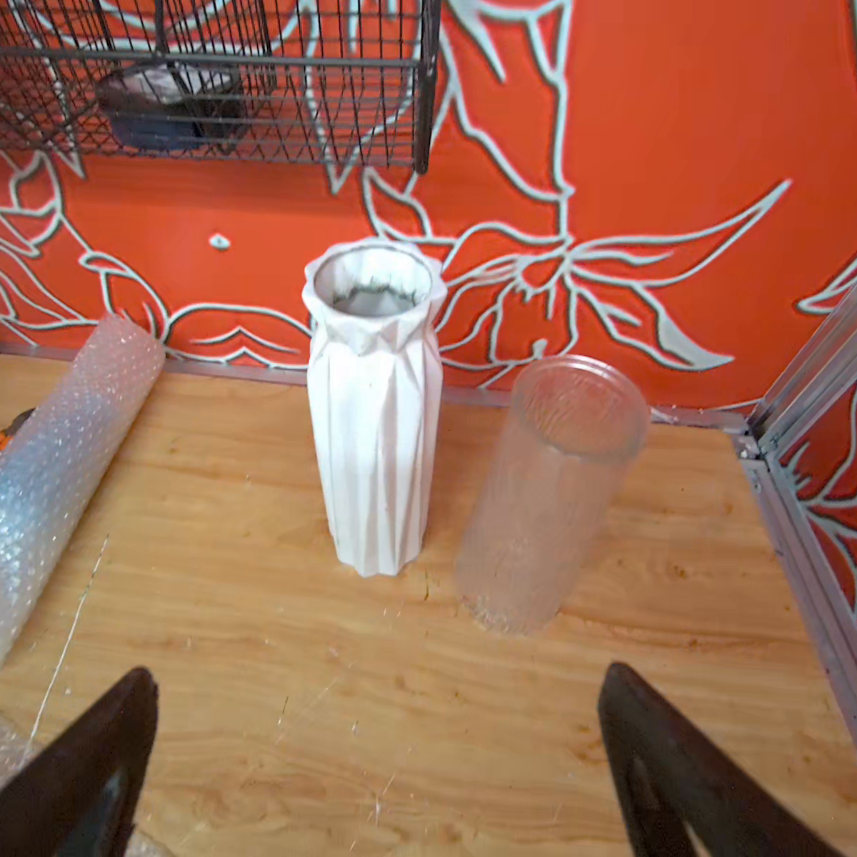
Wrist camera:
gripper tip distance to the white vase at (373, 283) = 21.2 centimeters
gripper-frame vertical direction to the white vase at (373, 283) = up
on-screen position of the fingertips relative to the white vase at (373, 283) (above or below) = below
